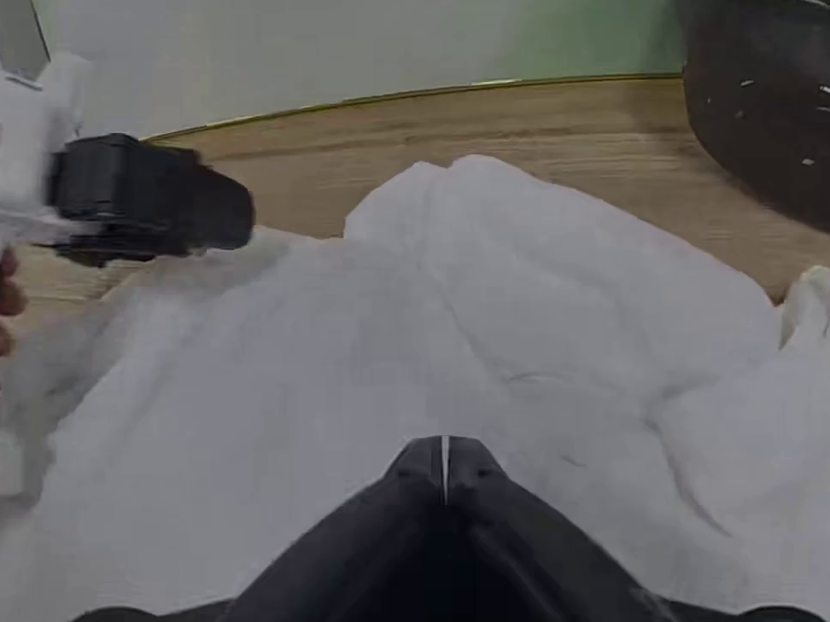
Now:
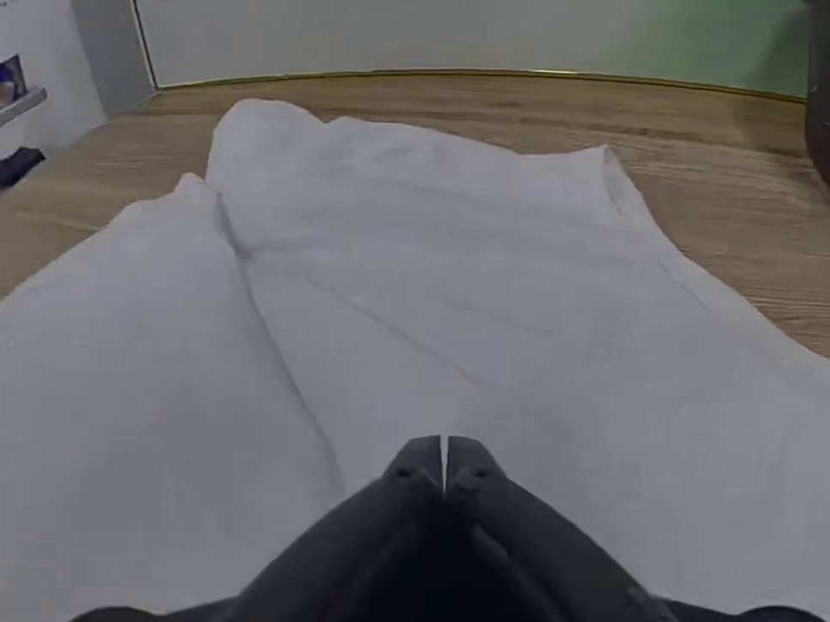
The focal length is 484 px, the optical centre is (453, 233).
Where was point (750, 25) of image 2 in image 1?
[630, 11]
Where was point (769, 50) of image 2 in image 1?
[654, 32]
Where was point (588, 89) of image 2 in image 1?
[476, 98]
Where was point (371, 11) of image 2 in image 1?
[265, 54]
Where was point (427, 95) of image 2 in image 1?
[322, 127]
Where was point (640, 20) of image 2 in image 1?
[519, 24]
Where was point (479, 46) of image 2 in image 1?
[369, 73]
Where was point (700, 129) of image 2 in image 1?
[582, 121]
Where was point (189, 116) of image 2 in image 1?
hidden
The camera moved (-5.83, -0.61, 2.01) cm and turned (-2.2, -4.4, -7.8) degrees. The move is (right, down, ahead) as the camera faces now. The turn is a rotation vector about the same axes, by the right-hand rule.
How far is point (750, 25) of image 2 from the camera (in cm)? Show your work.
In image 1: (630, 11)
Lens distortion: too large to triangulate
Estimated depth ≈ 43.3 cm
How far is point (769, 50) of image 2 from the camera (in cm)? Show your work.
In image 1: (654, 32)
Lens distortion: too large to triangulate
Estimated depth ≈ 44.1 cm
